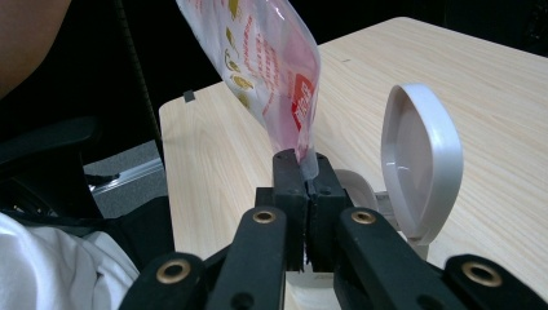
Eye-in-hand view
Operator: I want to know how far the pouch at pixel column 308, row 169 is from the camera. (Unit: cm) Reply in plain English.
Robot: The camera is 9.5 centimetres from the pouch at pixel column 308, row 169.
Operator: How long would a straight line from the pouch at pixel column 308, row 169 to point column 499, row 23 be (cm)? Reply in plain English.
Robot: About 167.0 centimetres.
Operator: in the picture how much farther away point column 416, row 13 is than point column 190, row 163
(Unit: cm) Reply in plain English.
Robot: Around 96.6 centimetres, I think.
